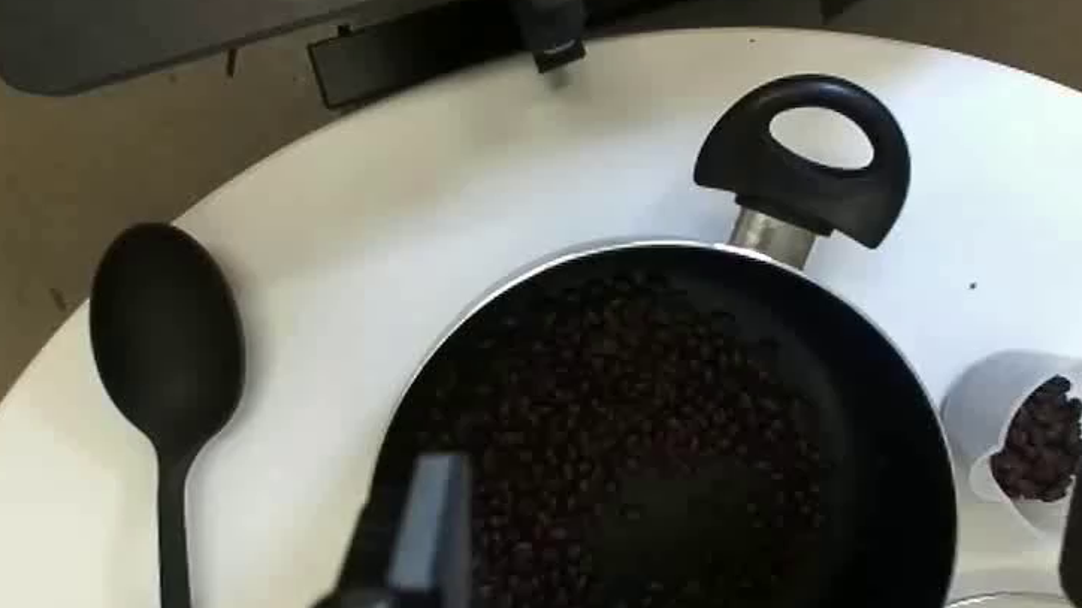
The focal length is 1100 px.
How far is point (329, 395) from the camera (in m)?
0.566
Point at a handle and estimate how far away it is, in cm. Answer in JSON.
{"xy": [812, 194], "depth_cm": 43.6}
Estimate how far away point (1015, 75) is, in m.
0.539
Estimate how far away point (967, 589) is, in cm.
57.0
